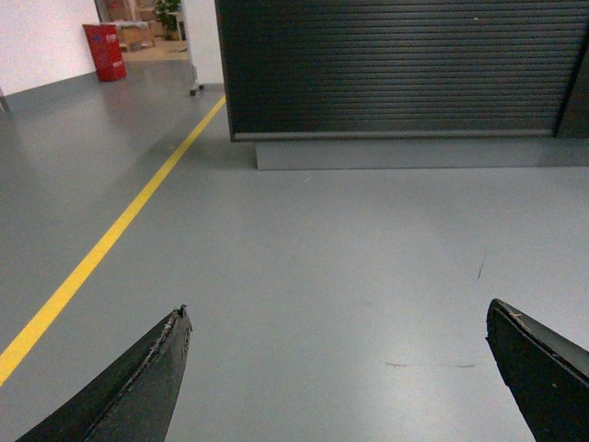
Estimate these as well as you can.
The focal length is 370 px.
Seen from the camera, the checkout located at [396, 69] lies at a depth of 54.3in.
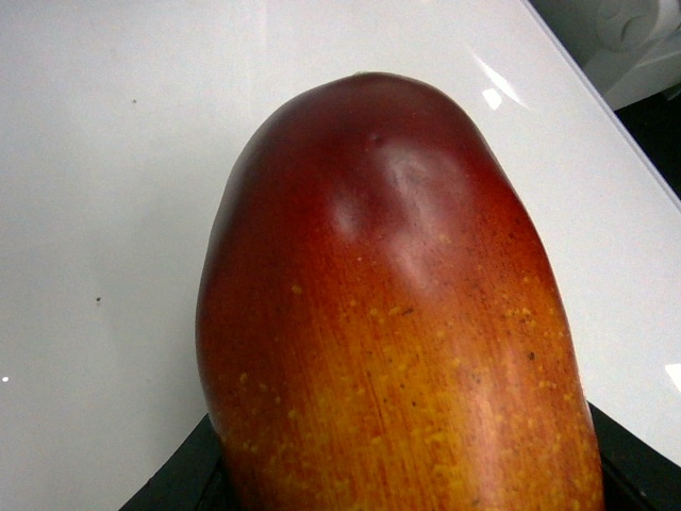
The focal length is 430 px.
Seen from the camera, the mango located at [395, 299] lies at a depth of 2.3in.
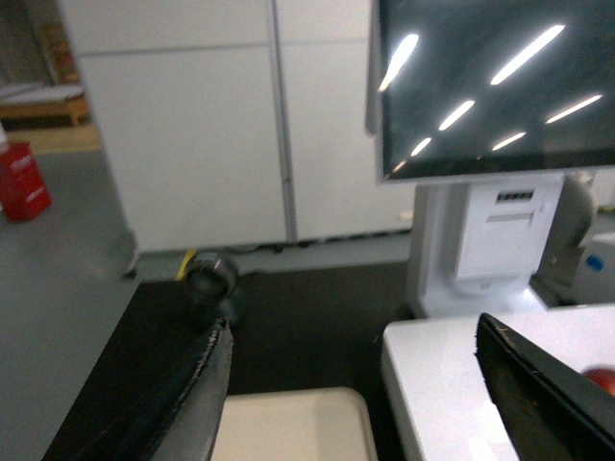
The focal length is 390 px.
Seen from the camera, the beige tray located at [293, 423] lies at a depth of 19.8in.
